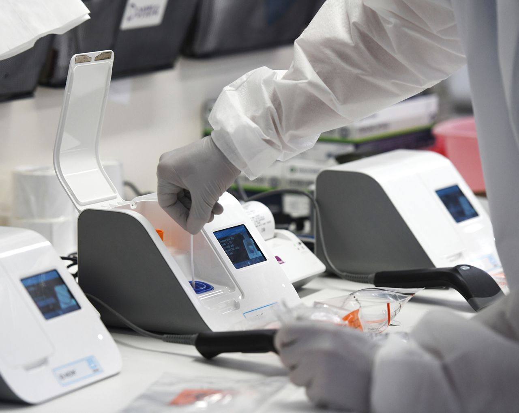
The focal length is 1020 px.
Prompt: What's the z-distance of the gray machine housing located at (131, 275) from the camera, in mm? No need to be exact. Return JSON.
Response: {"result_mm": 1145}

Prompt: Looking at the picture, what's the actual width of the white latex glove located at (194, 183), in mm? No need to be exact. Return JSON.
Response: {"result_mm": 105}

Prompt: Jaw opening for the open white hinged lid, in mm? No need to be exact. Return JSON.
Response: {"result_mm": 48}

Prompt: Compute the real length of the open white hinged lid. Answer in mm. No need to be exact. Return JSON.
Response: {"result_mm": 186}

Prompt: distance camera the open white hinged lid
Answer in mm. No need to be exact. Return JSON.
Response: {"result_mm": 1232}

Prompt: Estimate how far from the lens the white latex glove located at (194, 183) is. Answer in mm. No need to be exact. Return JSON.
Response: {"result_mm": 1141}

